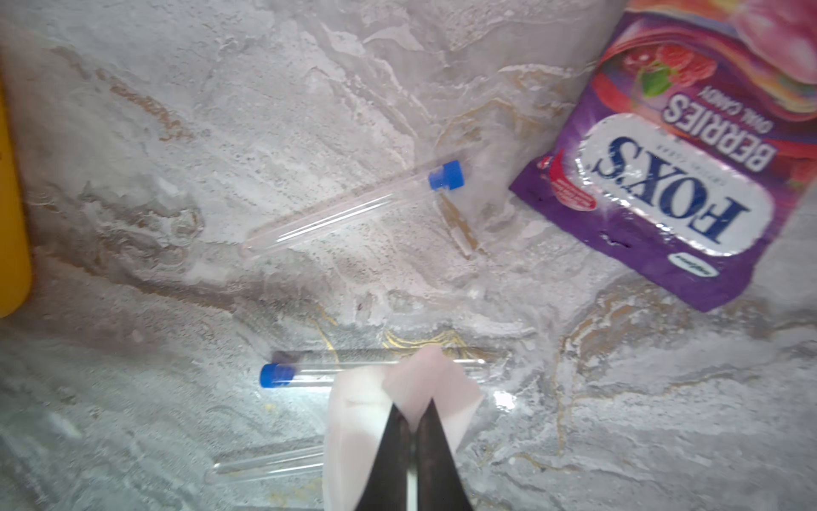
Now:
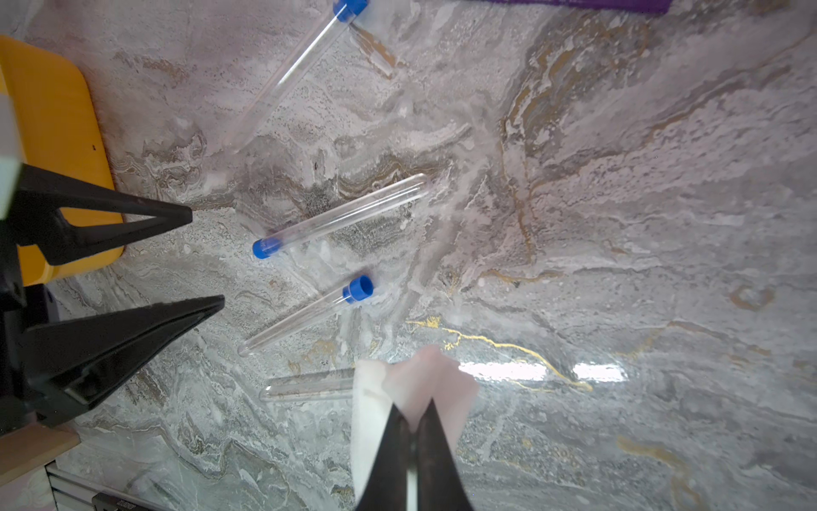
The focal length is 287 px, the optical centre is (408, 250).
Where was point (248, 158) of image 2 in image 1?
[267, 266]
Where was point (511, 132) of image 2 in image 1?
[569, 349]
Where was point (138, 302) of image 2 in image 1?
[21, 377]
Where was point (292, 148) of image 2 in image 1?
[334, 278]
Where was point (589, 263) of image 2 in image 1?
[604, 466]
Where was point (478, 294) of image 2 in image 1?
[507, 469]
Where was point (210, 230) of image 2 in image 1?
[184, 326]
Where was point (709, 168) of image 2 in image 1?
[700, 424]
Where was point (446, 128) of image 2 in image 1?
[512, 324]
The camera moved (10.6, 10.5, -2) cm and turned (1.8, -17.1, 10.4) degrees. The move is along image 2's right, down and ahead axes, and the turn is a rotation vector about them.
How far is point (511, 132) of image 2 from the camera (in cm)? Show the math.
In image 1: (569, 349)
Lens distortion: small
Without the rotation = (569, 349) rotated by (-1.8, 17.1, -10.4) degrees = (735, 339)
Disparity in x = 735 - 511 = 224 px
Pixels from centre = 735 - 408 = 327 px
Depth = (focal length × move right - pixels from centre × move ahead) / disparity = (287 × 10.6 - 327 × (-2)) / 224 = (3042.2 - (-654)) / 224 = 3696.2 / 224 = 16.5 cm
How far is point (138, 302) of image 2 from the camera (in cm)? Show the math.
In image 1: (21, 377)
Lens distortion: small, but non-square pixels can throw off triangulation
Estimated depth ≈ 35.0 cm
